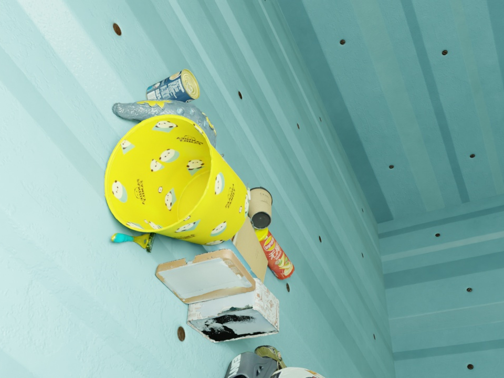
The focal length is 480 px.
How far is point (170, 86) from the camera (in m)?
1.126
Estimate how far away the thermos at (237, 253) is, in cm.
113.9
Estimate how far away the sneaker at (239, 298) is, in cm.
122.3
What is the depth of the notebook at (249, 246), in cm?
130.6
